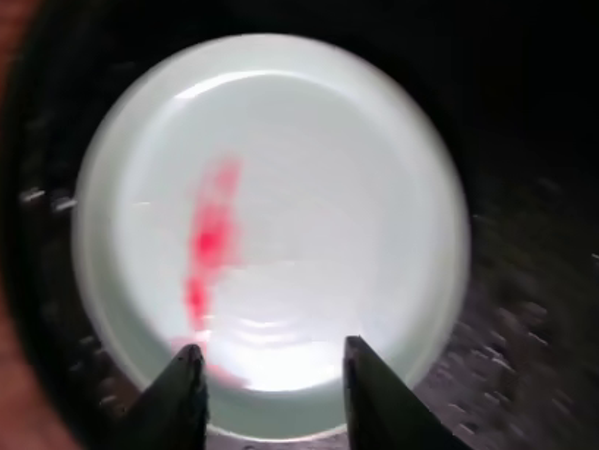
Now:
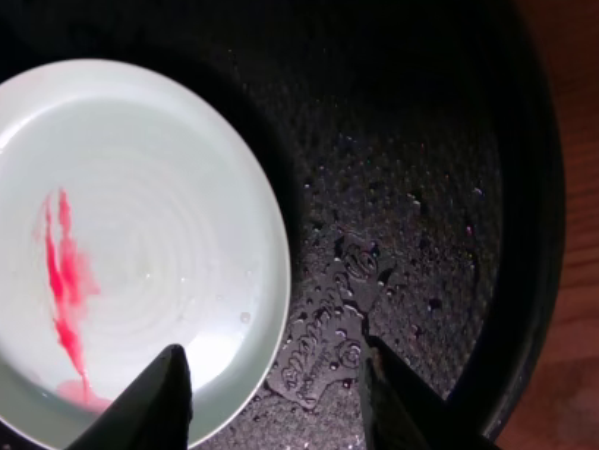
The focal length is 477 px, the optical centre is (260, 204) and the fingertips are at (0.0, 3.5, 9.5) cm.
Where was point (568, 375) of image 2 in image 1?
out of view
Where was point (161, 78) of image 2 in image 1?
[379, 79]
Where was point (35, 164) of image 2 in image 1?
[214, 126]
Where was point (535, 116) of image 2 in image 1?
out of view
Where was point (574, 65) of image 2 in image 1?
out of view
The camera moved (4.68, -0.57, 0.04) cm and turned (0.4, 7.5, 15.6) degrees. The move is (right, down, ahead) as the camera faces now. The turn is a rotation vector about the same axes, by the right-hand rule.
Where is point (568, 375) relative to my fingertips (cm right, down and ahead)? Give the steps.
In image 1: out of view, so can't triangulate
Estimated depth ~ 19.9 cm
Right of the camera ~ 13.0 cm
Down from the camera ~ 7.2 cm
From the fingertips = (right, down, depth) - fingertips = (13.0, 7.2, 19.9) - (0.0, 3.5, 9.5) = (13.0, 3.7, 10.4) cm
Would the fingertips close on that exact spot? no
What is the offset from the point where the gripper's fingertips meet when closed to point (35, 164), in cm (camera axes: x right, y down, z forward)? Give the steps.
In image 1: (214, 126)
Lens distortion: small
With the camera's turn undone = (214, 126) rotated by (-0.4, -7.5, -15.6) degrees = (131, 152)
Parallax in x = 131 - 35 = 96 px
Pixels from centre = 131 - 260 = -129 px
Depth = (focal length * move right - pixels from centre * move ahead) / parallax = (477 * 4.68 - (-129) * 0.04) / 96 = (2232.36 - (-5.16)) / 96 = 2237.52 / 96 = 23.3 cm
Right of the camera = (x - centre x) * depth / focal length = (35 - 260) * 23.3 / 477 = -11.0 cm
Down from the camera = (y - centre y) * depth / focal length = (164 - 204) * 23.3 / 477 = -2.0 cm
From the fingertips = (right, down, depth) - fingertips = (-11.0, -2.0, 23.3) - (0.0, 3.5, 9.5) = (-11.0, -5.5, 13.8) cm
Would the fingertips close on that exact spot? no
